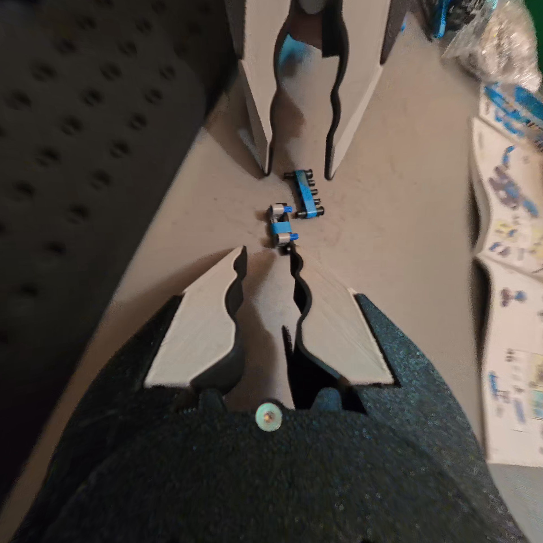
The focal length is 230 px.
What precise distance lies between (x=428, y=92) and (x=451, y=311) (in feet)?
0.831

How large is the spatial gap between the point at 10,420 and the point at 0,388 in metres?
0.015

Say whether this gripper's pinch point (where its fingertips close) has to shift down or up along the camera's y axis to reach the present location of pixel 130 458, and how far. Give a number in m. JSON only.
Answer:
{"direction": "down", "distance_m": 0.052}

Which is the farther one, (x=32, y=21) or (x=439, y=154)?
(x=439, y=154)

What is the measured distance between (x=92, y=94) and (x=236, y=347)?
16.1cm

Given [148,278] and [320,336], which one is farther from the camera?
[148,278]

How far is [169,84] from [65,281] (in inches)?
5.22

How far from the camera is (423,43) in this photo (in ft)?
0.929

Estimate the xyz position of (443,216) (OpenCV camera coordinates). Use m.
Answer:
(0.176, -0.057, 0.233)

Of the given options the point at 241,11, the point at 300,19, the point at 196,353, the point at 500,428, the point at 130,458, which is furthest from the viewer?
the point at 500,428

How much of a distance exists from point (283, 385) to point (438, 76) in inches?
15.43

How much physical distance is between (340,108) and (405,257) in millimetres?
135

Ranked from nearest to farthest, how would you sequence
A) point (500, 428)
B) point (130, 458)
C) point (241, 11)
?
point (130, 458) < point (241, 11) < point (500, 428)

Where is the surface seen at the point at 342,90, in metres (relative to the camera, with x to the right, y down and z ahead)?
(0.042, -0.106, 0.134)

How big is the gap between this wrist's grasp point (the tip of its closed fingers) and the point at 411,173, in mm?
183

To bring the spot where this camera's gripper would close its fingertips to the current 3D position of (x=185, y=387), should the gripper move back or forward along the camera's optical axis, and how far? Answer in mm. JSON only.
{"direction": "back", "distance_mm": 90}

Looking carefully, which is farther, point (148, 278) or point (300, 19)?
point (300, 19)

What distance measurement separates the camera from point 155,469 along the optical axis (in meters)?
0.044

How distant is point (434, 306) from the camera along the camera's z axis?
0.672 feet

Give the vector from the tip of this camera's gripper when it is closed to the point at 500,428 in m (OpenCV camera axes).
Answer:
(0.198, 0.151, 0.044)

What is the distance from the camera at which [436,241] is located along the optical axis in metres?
0.222

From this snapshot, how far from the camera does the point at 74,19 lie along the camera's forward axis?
131 mm

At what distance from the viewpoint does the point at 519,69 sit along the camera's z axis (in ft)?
0.894

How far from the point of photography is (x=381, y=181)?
215 mm

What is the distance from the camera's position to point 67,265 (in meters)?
0.110

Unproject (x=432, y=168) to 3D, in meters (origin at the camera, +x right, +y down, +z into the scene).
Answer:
(0.171, -0.110, 0.242)

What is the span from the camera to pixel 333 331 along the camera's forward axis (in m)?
0.078
